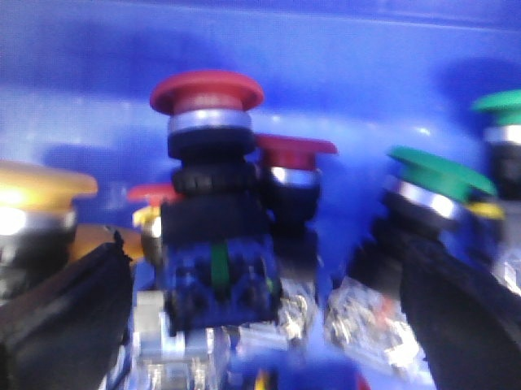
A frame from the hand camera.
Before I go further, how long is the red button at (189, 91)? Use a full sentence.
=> The span of the red button at (189, 91) along its longest direction is 3.6 cm.
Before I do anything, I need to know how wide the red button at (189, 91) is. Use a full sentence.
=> A gripper closing on the red button at (189, 91) needs an opening of about 1.1 cm.
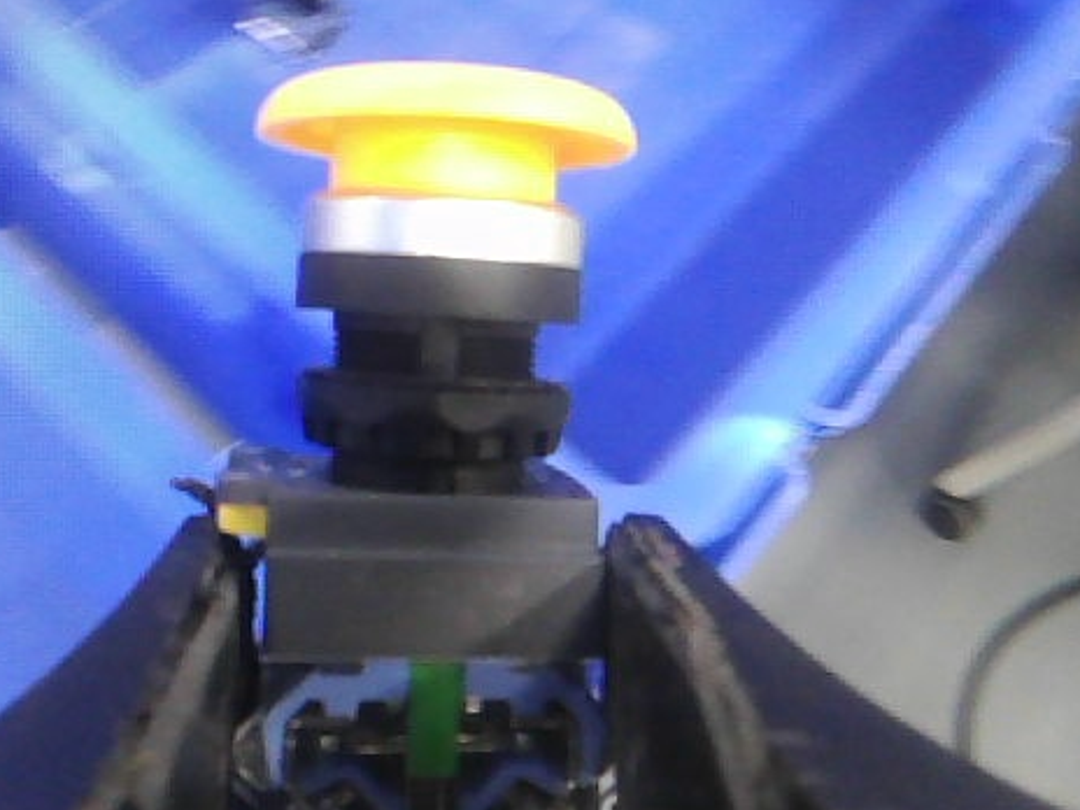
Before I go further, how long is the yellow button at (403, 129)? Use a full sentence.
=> The span of the yellow button at (403, 129) along its longest direction is 3.8 cm.
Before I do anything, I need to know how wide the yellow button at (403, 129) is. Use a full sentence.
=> A gripper closing on the yellow button at (403, 129) needs an opening of about 1.2 cm.
